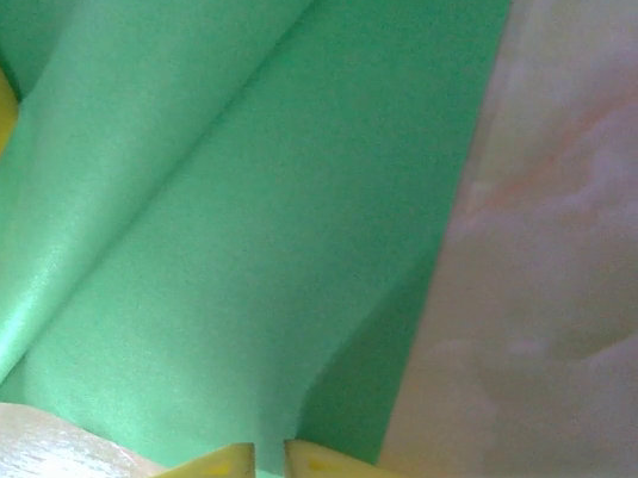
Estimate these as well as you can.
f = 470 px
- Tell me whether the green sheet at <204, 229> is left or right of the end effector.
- Left.
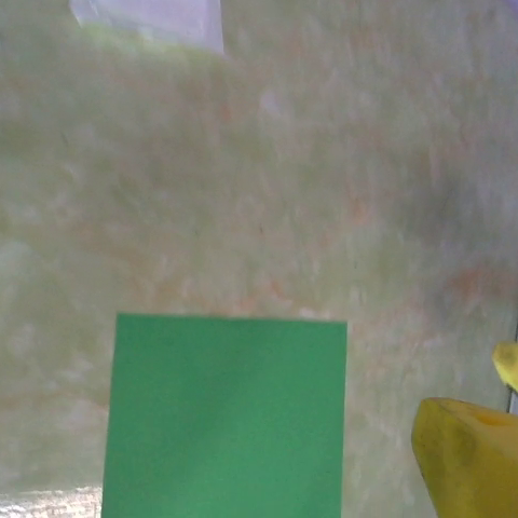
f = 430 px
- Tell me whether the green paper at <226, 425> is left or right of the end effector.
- Right.
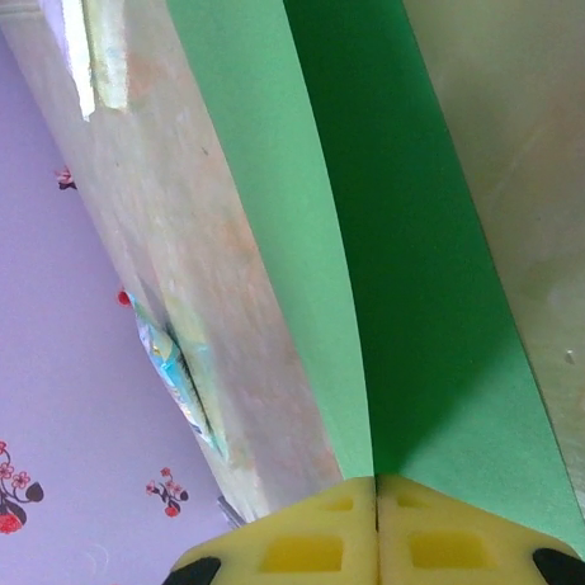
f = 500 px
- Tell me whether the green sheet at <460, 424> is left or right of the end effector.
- Right.
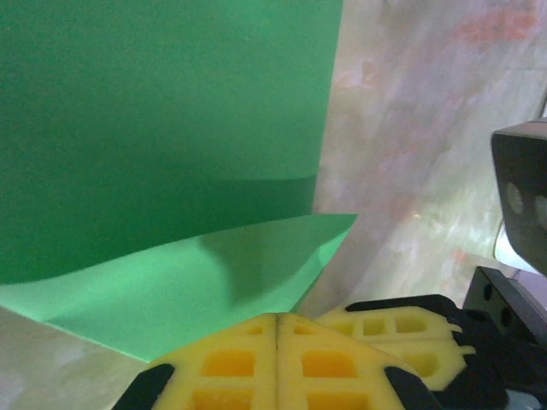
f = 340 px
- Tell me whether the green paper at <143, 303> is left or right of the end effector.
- Left.
